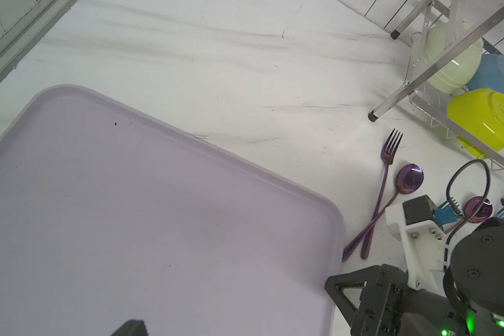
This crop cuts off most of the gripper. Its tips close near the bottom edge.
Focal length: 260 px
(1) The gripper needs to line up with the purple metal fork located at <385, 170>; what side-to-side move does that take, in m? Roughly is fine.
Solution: From here, 0.21 m right.
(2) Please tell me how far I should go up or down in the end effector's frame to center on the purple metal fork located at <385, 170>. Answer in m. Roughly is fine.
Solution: You'd move 0.09 m down.
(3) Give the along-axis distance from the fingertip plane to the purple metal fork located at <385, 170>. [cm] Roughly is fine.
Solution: Approximately 32 cm.
